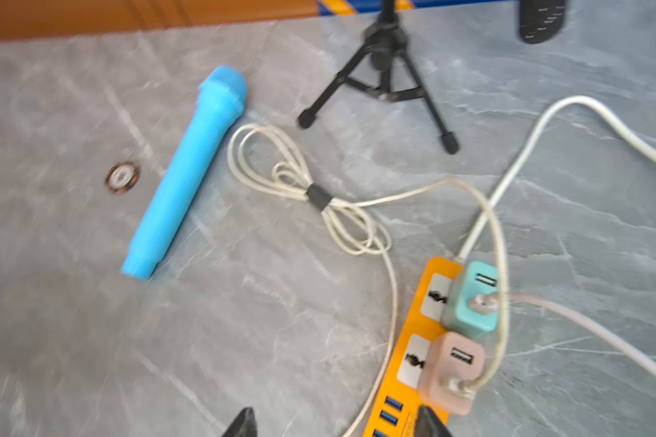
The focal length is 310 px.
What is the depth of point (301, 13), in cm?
45.3
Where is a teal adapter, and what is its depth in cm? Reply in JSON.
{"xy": [470, 316], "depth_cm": 19.1}
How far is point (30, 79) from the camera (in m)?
0.445
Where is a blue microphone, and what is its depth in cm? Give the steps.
Position in the image: (222, 90)
Edges: (141, 279), (234, 69)
Apparent span = √((234 − 141)² + (279 − 69)²) = 230 px
Physical span ≈ 22.9 cm
Depth = focal length × physical span ÷ apparent span = 310 × 22.9 ÷ 230 = 30.9 cm
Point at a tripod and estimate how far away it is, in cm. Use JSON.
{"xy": [384, 44], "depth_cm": 27.2}
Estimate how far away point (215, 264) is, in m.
0.309
